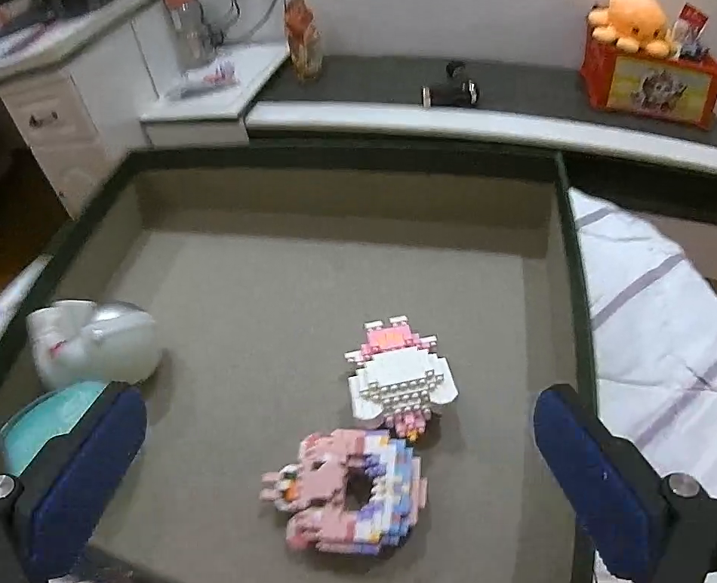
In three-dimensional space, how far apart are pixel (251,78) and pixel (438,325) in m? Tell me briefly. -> They're about 1.019 metres apart.
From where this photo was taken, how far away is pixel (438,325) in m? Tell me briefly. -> The depth is 0.237 metres.
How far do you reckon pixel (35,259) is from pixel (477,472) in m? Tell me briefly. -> About 1.729 metres, straight-line.
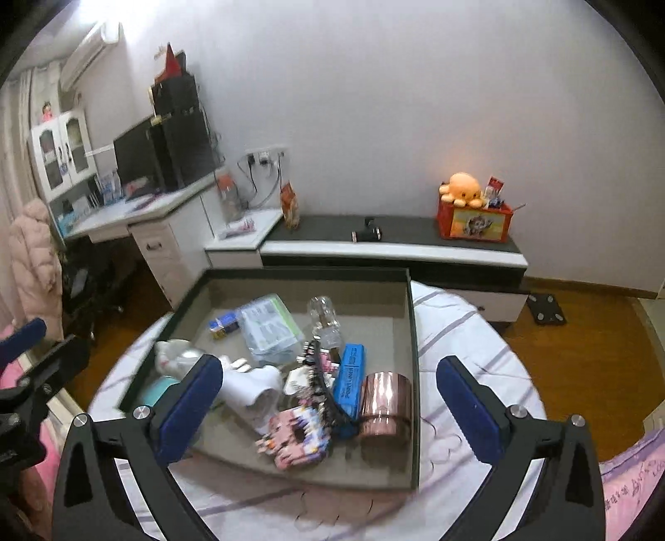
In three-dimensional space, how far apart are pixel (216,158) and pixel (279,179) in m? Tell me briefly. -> They're about 0.384 metres apart.
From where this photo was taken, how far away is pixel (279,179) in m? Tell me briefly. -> The depth is 1.229 metres.
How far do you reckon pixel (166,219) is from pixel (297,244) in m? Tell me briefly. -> About 0.580 metres, straight-line.
